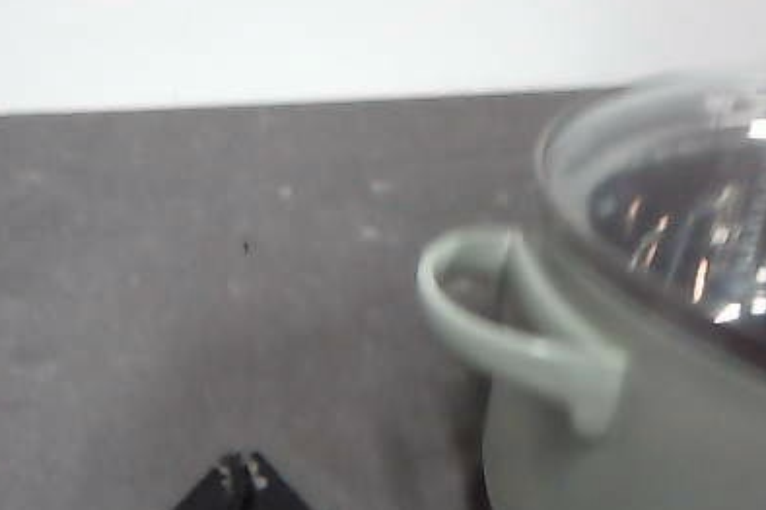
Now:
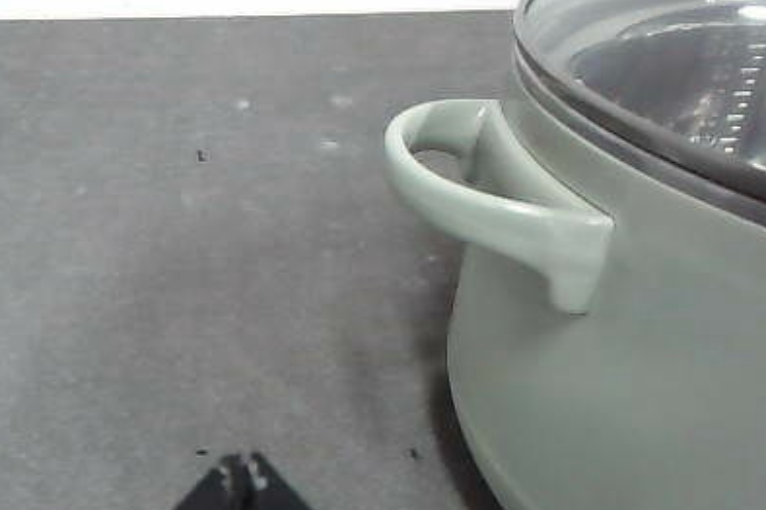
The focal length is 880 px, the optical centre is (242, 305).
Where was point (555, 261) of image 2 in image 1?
[573, 396]
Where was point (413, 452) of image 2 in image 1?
out of view
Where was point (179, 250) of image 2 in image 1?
[227, 341]
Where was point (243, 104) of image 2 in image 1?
[287, 192]
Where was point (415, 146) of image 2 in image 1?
[444, 278]
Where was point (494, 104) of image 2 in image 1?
[518, 230]
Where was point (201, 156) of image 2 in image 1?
[246, 246]
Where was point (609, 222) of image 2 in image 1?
[622, 364]
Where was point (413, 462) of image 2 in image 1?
out of view
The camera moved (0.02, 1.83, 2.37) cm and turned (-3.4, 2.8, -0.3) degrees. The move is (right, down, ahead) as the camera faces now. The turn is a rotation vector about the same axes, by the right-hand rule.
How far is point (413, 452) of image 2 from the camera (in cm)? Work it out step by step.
Match in image 1: out of view, so can't triangulate
Depth ≈ 30.5 cm
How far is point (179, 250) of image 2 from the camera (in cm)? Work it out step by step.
Match in image 1: (227, 341)
Lens distortion: small
Corrected for the turn = (227, 341) rotated by (3.4, -2.8, 0.3) degrees = (184, 289)
Shift in y = 289 - 250 = 39 px
Pixels from centre = 289 - 305 = -16 px
Depth = (focal length × move down - pixels from centre × move ahead) / shift = (880 × 1.83 - (-16) × 2.37) / 39 = (1610.4 - (-37.92)) / 39 = 1648.32 / 39 = 42.3 cm
